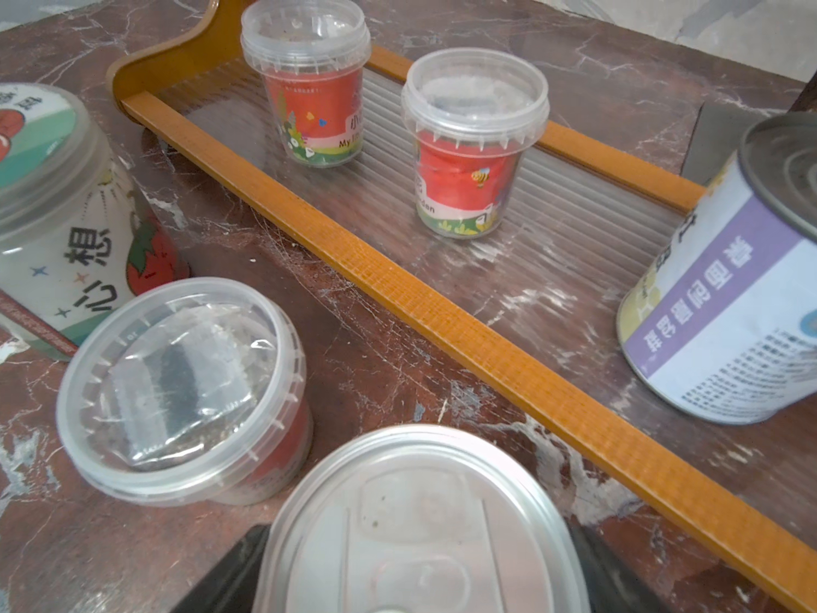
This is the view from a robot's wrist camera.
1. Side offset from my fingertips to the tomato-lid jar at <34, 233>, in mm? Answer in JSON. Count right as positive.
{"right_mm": -143}
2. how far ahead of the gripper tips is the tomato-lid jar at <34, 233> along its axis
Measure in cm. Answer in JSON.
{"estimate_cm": 7}
